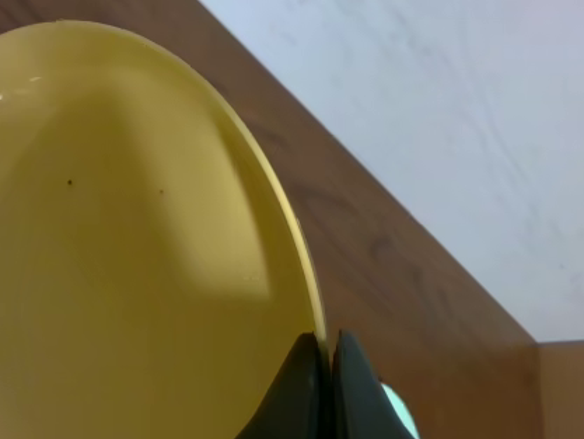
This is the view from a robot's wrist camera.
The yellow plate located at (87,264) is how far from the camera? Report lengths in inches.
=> 5.3 inches or so.
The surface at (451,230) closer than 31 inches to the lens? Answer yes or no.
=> Yes
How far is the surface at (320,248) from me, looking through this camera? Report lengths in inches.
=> Depth: 18.2 inches.
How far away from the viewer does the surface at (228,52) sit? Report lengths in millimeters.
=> 433 millimeters, roughly.
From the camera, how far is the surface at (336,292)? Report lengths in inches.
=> 18.3 inches, roughly.
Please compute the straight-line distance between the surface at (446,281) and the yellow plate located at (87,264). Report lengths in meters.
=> 0.597 meters or so.
